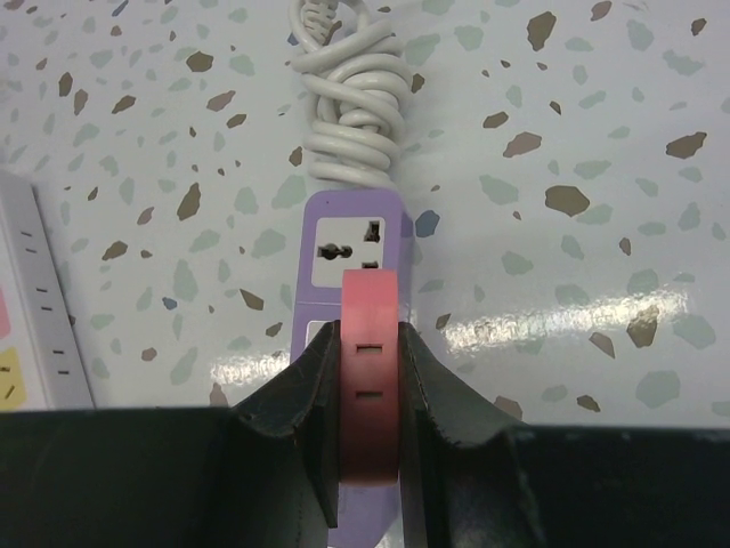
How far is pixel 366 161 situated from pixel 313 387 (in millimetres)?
145

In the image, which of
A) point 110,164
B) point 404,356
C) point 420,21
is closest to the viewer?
point 404,356

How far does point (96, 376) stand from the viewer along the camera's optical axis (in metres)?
0.266

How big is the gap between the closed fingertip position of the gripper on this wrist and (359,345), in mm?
28

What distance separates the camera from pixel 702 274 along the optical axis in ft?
0.667

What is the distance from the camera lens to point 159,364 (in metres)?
0.258

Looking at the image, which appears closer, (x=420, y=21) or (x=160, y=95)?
(x=420, y=21)

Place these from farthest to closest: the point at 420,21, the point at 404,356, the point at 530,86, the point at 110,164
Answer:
the point at 110,164 > the point at 420,21 > the point at 530,86 > the point at 404,356

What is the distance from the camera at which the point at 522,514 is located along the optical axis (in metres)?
0.031

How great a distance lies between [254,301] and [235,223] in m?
0.051

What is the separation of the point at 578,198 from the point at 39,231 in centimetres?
33.0

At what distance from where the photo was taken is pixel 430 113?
0.253 metres

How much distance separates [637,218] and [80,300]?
0.323 meters

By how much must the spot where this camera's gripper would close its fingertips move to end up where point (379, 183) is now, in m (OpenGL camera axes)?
(0.004, 0.064, -0.062)

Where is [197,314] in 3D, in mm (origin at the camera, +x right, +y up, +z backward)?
(-102, -19, -259)

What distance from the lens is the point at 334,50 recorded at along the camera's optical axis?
0.208 m

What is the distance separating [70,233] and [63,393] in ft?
0.363

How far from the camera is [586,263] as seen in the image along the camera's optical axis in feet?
0.710

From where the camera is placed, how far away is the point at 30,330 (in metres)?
0.248

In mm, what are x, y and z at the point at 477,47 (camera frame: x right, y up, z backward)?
(59, 134, -255)

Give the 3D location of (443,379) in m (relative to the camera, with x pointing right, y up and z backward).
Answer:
(0.014, -0.021, -0.094)

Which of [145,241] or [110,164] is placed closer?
[145,241]

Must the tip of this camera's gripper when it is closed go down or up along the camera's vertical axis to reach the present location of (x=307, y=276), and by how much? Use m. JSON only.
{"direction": "up", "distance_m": 0.020}

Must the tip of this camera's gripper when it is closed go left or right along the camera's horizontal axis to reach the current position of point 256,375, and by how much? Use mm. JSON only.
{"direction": "left", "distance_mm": 63}

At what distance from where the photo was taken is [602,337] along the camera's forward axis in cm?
20.7

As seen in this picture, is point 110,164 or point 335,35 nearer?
point 335,35
